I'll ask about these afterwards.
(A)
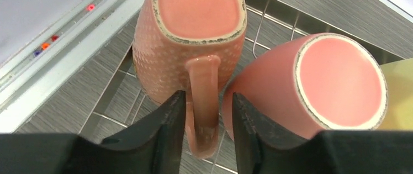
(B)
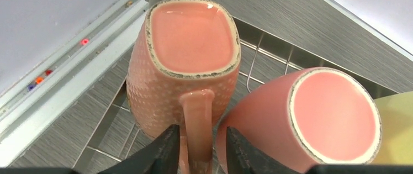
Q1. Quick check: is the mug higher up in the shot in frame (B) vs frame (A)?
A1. no

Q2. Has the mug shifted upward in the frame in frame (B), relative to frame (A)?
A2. no

